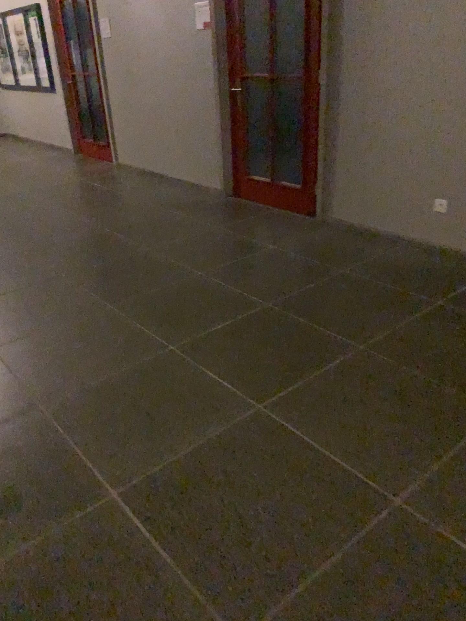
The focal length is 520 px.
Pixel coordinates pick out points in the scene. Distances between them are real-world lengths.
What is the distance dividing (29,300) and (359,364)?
2079mm

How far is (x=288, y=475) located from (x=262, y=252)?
2196 mm

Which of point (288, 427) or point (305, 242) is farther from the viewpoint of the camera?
point (305, 242)

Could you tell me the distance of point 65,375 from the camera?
2.47 m

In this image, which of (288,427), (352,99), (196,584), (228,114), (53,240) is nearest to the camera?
(196,584)

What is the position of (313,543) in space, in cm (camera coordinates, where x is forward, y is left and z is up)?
(157, -25, -73)

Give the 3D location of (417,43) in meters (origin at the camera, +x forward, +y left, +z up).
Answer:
(3.24, -1.17, 1.64)

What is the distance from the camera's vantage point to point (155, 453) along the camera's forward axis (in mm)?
1967

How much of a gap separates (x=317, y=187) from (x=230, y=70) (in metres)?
1.53

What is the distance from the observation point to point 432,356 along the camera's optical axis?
95.6 inches

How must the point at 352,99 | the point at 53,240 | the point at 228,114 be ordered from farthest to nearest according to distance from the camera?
the point at 228,114
the point at 53,240
the point at 352,99

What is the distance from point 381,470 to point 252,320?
122cm

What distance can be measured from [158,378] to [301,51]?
2943 millimetres

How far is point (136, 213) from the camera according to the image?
479 cm

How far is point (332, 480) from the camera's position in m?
1.80

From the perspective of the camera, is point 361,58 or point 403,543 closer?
point 403,543

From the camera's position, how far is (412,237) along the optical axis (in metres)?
3.72

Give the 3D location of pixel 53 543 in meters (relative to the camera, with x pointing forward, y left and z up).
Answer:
(1.62, 0.56, -0.75)

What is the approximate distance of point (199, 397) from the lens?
7.43 ft

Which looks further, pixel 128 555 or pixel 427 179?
pixel 427 179

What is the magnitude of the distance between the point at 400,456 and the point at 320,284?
5.00 feet

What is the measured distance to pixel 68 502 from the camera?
1.77 metres

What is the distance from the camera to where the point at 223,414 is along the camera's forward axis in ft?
7.05
